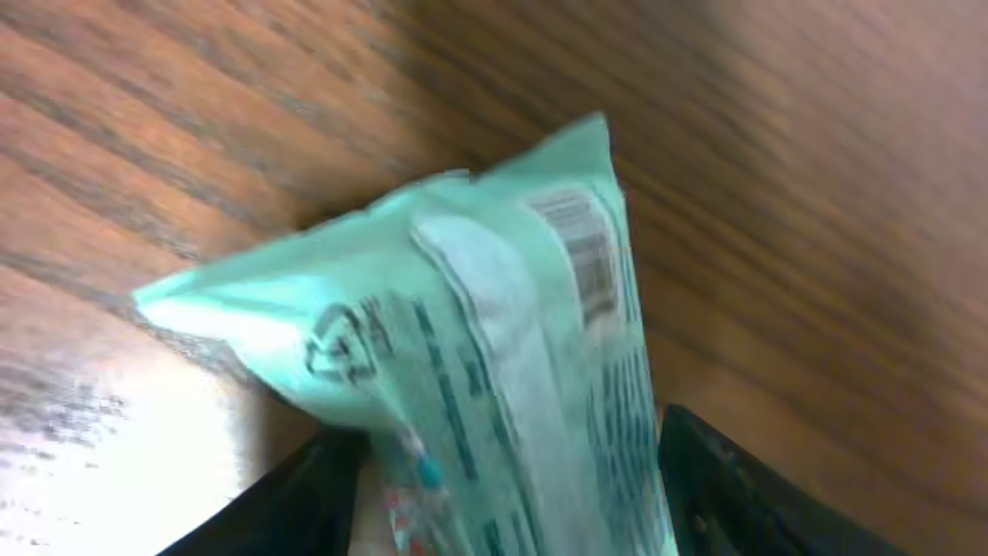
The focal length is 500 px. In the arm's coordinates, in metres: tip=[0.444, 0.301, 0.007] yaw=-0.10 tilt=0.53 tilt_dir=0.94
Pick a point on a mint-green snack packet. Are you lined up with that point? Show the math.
Mint-green snack packet: pixel (494, 340)
Where the gripper would land: (488, 460)
Error right in the picture ~ -0.007 m
Error up in the picture ~ 0.025 m
Picture right, in the arm's axes = (cos(yaw), sin(yaw)) = (cos(-0.10), sin(-0.10)) = (0.995, -0.100)
Picture up, in the arm's axes = (-sin(yaw), cos(yaw)) = (0.100, 0.995)
Move = error right * picture right + error up * picture up = -0.007 * (0.995, -0.100) + 0.025 * (0.100, 0.995) = (-0.004, 0.026) m
Target = tip + move = (0.444, 0.301) + (-0.004, 0.026) = (0.440, 0.327) m
Length of the move = sqrt((-0.004)**2 + 0.026**2) = 0.026 m
Lined up (within 0.02 m)? 0.026 >= 0.02, so no
